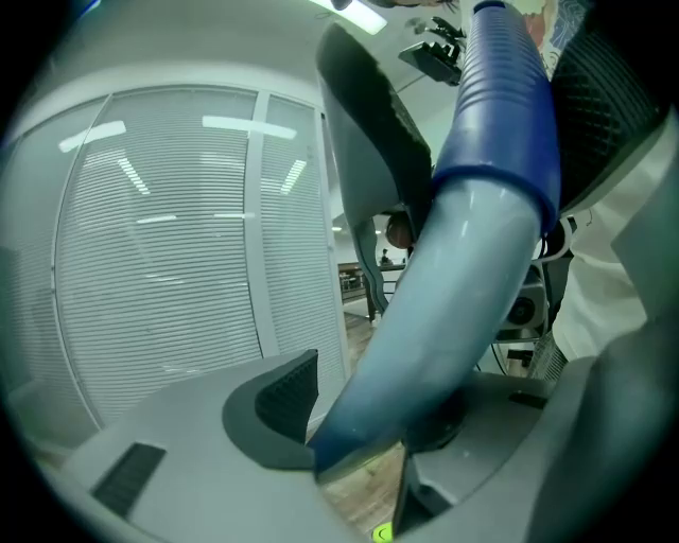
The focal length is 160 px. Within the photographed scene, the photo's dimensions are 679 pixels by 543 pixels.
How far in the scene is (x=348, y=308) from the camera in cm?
396.7

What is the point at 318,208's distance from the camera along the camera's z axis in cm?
101.5

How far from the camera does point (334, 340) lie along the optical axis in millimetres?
1018

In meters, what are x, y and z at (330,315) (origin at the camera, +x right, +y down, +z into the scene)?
(-0.091, 0.289, 1.014)

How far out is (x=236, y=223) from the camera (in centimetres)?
72.2

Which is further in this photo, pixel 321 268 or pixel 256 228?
pixel 321 268

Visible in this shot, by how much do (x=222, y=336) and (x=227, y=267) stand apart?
0.343m

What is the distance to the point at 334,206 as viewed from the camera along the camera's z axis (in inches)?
138.86

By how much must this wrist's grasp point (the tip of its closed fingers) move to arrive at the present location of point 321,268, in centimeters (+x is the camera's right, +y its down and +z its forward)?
(-15.0, -6.7, 89.2)

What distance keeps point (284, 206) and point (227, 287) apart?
1.813 ft

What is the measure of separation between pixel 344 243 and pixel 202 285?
3.938m

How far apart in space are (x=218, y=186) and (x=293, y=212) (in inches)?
17.73

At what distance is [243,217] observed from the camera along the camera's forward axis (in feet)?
2.442

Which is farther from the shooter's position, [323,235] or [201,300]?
[323,235]

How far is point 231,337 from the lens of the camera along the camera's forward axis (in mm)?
668

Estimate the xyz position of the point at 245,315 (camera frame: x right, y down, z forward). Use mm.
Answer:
(-501, 226, 723)

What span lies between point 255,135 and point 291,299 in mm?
1062

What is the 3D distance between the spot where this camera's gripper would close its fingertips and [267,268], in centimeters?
81.4

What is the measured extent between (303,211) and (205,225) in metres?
0.560

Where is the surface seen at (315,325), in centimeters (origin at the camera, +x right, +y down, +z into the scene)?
(-17.7, 33.4, 94.9)

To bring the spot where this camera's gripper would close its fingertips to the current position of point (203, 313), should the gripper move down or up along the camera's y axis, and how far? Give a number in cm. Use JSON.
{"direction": "down", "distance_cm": 14.8}

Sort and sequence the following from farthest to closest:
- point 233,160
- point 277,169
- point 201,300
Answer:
point 277,169, point 233,160, point 201,300

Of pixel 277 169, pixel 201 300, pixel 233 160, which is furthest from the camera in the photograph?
pixel 277 169

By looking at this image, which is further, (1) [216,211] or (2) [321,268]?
(2) [321,268]

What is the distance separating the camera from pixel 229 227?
703 millimetres

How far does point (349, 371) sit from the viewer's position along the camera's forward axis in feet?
3.511
